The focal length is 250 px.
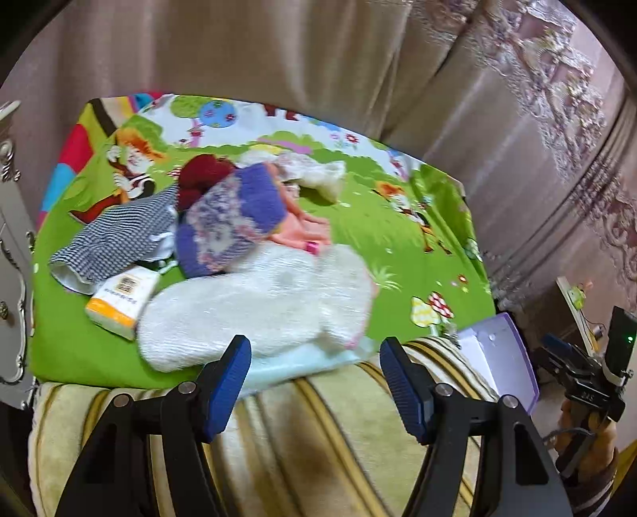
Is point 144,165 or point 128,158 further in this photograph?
point 144,165

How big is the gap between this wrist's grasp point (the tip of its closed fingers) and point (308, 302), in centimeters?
5.1

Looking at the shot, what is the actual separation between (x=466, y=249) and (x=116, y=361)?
0.71 metres

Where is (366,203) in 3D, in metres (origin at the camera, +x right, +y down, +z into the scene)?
(0.112, -0.154, 0.502)

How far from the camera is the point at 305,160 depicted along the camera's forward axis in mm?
409

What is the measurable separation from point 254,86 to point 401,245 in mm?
526

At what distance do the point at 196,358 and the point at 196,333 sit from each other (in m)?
0.02

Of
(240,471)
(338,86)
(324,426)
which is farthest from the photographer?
(338,86)

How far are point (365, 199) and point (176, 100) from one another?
538 mm

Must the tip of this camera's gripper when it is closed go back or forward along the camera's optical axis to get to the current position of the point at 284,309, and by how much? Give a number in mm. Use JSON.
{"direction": "forward", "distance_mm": 41}

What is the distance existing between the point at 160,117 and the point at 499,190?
1.20m

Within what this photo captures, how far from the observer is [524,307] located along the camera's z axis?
146.0 centimetres

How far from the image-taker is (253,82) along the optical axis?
45.8cm

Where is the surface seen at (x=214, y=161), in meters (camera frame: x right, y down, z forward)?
(-0.112, -0.128, 0.240)

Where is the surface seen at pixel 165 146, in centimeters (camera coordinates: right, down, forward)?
(-30.3, -26.3, 38.5)

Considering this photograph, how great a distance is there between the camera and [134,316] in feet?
0.55

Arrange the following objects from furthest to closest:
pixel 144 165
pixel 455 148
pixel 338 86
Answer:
pixel 455 148 > pixel 338 86 > pixel 144 165

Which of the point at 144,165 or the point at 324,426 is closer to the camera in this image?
the point at 324,426

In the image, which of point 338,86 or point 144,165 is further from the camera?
point 338,86

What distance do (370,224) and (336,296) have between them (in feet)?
1.00

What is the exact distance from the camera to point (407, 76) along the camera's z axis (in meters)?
0.48

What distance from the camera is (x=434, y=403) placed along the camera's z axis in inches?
2.67

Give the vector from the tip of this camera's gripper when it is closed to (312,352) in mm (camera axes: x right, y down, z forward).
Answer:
(-1, 21, 40)

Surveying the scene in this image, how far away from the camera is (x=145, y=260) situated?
0.21m

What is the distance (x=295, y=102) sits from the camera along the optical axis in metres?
0.55

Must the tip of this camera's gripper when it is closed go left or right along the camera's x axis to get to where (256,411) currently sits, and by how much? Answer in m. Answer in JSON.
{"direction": "left", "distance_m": 0.039}

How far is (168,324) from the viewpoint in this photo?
169 mm
